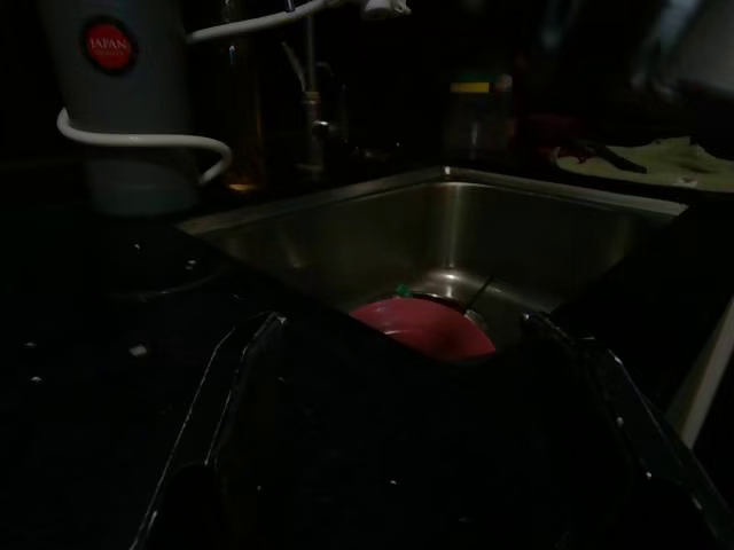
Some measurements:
<question>Taking depth into account, what's the distance between the spot at [275, 204] and the spot at [146, 30]? (in centimeters) Round it. Number only.</question>
<answer>22</answer>
<question>How much further from the camera does the spot at [450, 342] appear to be than the spot at [146, 30]? (in centimeters) Round it. Number only.</question>
<answer>9</answer>
<question>Is the spot at [681, 180] nearer than 100 centimetres to the camera or not? Answer yes or no.</question>
<answer>yes</answer>
<question>Looking at this photo, is the spot at [275, 204] farther from the camera than the spot at [95, 199]? Answer yes or no.</question>
<answer>yes</answer>
<question>For this image, is the spot at [57, 59] less than 20 centimetres away from the camera? Answer yes or no.</question>
<answer>no</answer>
<question>Is the spot at [123, 125] out past 22 centimetres from the camera? Answer yes or no.</question>
<answer>yes</answer>
